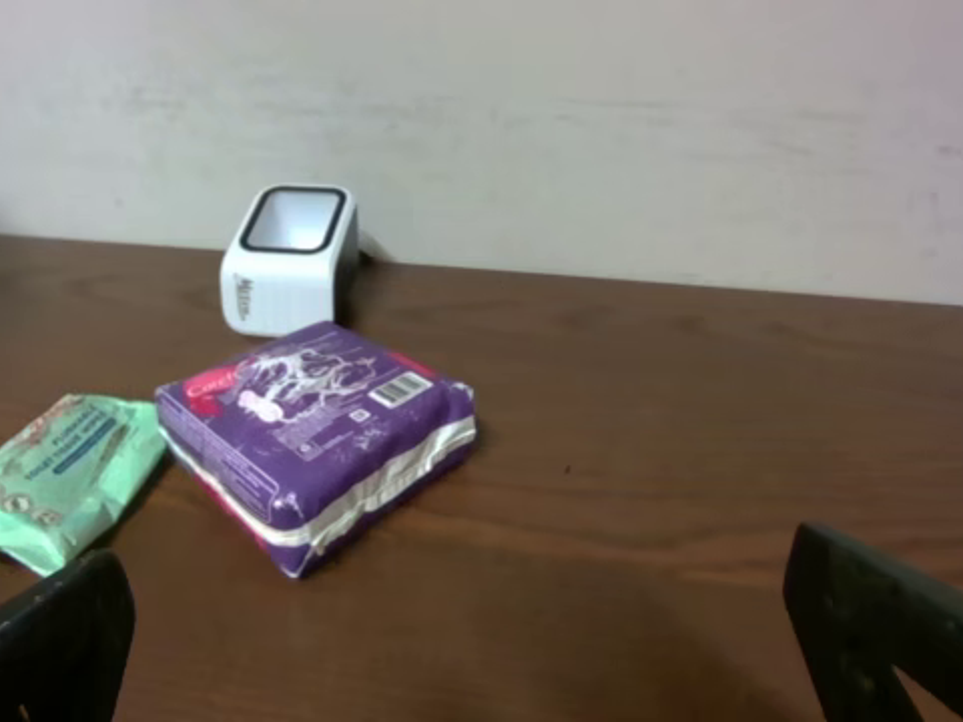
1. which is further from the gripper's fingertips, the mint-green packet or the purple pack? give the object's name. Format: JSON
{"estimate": "mint-green packet"}
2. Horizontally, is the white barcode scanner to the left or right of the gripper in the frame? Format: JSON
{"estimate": "left"}
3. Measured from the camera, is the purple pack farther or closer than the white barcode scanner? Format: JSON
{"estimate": "closer"}
